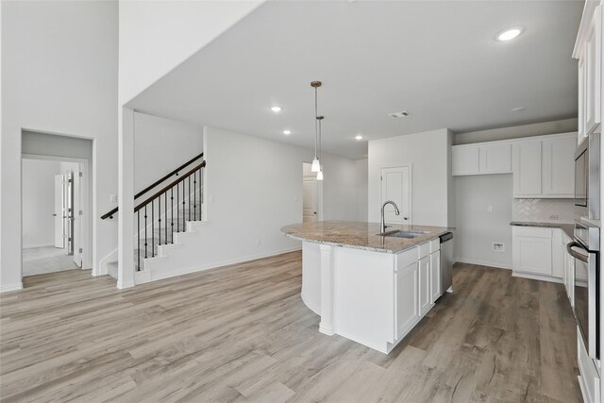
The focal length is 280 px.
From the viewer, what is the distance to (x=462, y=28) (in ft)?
7.04

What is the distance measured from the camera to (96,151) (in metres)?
4.84

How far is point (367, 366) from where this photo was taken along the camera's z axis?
2139mm

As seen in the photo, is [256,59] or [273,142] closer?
[256,59]

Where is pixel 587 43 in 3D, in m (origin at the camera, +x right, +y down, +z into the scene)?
(1.58, -0.87, 1.55)

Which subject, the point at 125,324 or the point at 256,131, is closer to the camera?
the point at 125,324

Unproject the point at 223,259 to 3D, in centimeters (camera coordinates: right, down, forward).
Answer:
(-149, 109, 531)

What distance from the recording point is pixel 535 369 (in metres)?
2.08

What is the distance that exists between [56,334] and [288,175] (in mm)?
4860

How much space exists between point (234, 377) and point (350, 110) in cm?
353

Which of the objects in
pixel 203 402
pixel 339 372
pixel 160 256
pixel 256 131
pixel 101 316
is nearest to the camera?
pixel 203 402

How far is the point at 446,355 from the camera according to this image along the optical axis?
89.6 inches

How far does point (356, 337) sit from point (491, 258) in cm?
403

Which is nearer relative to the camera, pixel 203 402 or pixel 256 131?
pixel 203 402

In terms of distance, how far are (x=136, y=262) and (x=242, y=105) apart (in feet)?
10.1

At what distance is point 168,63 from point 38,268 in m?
4.95

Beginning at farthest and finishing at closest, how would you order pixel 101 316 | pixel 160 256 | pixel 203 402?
pixel 160 256
pixel 101 316
pixel 203 402

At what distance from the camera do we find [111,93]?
501cm

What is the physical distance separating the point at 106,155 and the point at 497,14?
569 cm

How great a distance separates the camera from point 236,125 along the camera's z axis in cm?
497

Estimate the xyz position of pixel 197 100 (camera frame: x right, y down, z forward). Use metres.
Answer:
(-1.38, -1.33, 3.72)

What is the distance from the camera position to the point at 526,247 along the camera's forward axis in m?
4.36

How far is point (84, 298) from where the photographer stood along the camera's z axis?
3.65 metres
